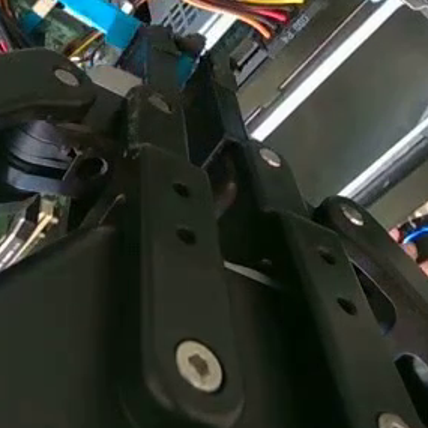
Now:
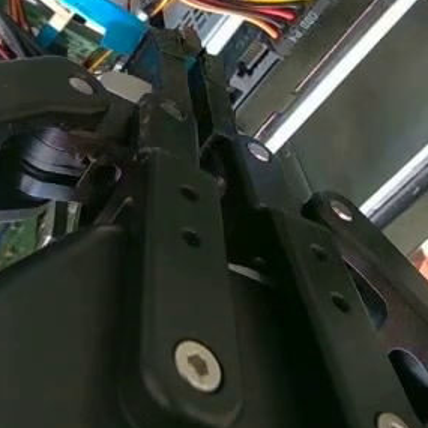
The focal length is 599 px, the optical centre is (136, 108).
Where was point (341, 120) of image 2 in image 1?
[312, 114]
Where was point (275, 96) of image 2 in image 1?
[261, 92]
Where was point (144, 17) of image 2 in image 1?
[129, 8]
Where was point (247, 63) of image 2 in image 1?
[237, 60]
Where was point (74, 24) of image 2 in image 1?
[56, 11]
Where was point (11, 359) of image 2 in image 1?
on the gripper
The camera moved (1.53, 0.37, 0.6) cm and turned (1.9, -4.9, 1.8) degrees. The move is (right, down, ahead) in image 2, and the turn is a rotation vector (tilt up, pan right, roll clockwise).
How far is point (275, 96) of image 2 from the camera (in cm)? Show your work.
In image 1: (261, 92)
Lens distortion: small
Without the rotation = (261, 92) rotated by (-1.9, 4.9, -1.8) degrees = (315, 107)
Disparity in x = 315 − 275 = 40 px
Pixels from centre = 315 − 136 = 179 px
Depth = (focal length × move right − pixels from centre × move ahead) / disparity = (599 × 1.53 − 179 × 0.6) / 40 = (916.47 − 107.4) / 40 = 809.07 / 40 = 20.2 cm
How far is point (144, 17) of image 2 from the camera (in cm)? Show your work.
In image 1: (129, 8)
Lens distortion: small
Without the rotation = (129, 8) rotated by (-1.9, 4.9, -1.8) degrees = (177, 28)
Disparity in x = 177 − 144 = 33 px
Pixels from centre = 177 − 136 = 41 px
Depth = (focal length × move right − pixels from centre × move ahead) / disparity = (599 × 1.53 − 41 × 0.6) / 33 = (916.47 − 24.6) / 33 = 891.87 / 33 = 27.0 cm
